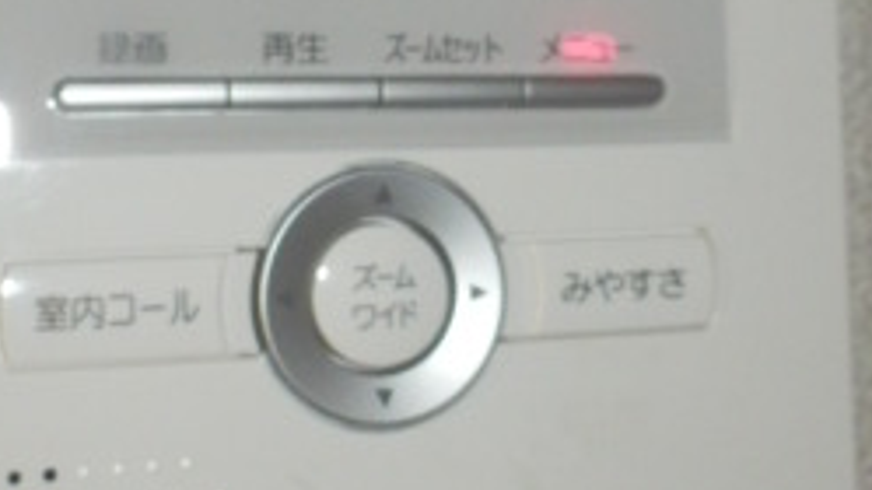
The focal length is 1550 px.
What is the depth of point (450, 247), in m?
0.192
